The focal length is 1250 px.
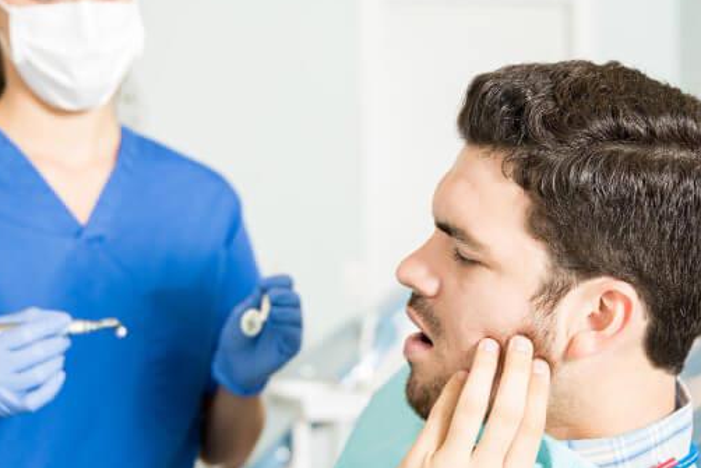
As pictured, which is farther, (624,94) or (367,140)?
(367,140)

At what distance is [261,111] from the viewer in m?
4.37

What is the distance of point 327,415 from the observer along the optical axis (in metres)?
2.43

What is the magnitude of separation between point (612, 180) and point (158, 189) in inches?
25.5

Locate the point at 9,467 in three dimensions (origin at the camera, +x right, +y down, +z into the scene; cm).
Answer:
(-36, 25, 134)

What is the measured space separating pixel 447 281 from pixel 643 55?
3.79 m

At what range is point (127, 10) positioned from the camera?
148cm

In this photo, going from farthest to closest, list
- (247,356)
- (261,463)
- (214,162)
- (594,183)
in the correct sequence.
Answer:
(214,162)
(261,463)
(247,356)
(594,183)

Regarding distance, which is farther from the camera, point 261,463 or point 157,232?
point 261,463

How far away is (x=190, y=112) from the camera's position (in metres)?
4.31

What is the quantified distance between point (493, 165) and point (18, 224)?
59cm

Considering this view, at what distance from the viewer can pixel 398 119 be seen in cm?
454

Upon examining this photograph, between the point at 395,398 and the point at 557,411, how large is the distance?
0.25m

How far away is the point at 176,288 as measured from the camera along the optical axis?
145cm

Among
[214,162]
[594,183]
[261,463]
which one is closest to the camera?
[594,183]

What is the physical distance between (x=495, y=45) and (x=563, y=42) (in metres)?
0.27

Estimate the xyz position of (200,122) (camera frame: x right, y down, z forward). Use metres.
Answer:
(-0.51, -0.38, 4.32)

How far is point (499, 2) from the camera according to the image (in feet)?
15.1

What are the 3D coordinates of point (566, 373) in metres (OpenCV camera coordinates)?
(0.18, 0.12, 1.03)

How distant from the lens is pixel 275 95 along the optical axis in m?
4.38

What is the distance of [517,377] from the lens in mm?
863

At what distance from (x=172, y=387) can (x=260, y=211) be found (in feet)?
9.62
